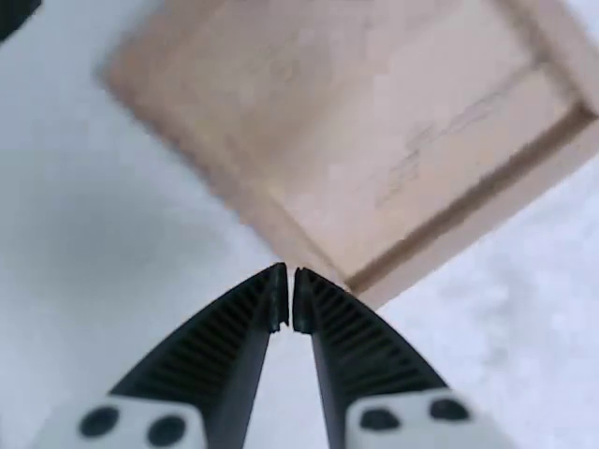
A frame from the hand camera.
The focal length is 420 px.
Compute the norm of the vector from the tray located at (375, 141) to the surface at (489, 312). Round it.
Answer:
approx. 3 inches
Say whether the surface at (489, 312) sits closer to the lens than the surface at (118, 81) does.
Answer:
no
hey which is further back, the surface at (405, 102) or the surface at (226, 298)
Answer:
the surface at (405, 102)
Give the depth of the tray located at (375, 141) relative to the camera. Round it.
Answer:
approx. 6 inches
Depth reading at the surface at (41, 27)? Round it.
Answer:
approx. 5 inches
